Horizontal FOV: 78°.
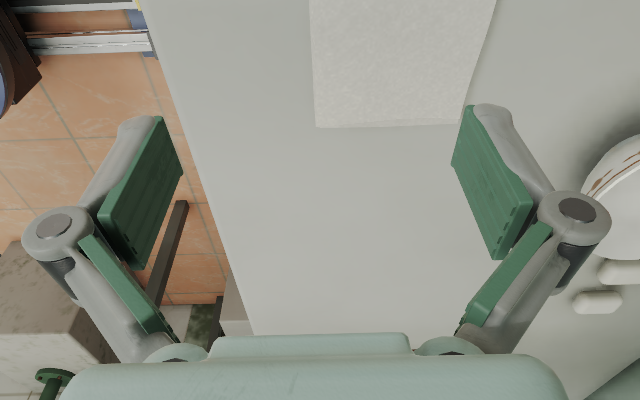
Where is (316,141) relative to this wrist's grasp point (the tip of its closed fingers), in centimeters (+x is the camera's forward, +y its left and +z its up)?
(14.8, 0.1, 2.1)

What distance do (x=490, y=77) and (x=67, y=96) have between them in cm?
119.0

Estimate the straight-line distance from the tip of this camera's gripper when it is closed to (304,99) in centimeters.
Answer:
13.1

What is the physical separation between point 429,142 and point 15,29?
3.485 feet

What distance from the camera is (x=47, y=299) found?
4.425 feet

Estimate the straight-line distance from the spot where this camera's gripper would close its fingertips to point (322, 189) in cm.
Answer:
18.3

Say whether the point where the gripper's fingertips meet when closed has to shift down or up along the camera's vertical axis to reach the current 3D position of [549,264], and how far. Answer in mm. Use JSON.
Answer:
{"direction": "down", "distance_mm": 36}

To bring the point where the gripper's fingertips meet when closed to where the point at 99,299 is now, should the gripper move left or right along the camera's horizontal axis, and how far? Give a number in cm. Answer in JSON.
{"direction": "left", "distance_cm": 4.7}

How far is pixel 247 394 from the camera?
0.053 m

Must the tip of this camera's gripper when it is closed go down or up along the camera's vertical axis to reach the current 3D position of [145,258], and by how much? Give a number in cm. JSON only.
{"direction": "down", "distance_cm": 3.8}

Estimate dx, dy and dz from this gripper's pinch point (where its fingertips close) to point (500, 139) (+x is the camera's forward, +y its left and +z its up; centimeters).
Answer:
(-2.4, -5.2, -0.4)

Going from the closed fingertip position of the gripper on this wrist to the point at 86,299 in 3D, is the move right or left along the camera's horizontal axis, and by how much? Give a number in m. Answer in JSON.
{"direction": "left", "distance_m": 0.050}

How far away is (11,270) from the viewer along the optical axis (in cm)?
143.9

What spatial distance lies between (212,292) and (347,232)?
1.623 m

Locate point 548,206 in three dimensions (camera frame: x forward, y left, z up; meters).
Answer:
(0.092, -0.054, -0.002)

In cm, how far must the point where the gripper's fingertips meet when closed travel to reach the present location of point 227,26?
12.9

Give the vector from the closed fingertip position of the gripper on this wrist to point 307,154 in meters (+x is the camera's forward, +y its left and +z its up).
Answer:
(0.156, 0.008, 0.013)

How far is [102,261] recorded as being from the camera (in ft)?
0.283

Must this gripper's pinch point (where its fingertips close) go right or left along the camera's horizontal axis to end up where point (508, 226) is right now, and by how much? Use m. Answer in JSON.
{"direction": "right", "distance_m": 0.050}

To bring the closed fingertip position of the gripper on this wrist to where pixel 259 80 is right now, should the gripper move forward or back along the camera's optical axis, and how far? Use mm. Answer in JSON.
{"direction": "forward", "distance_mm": 113}
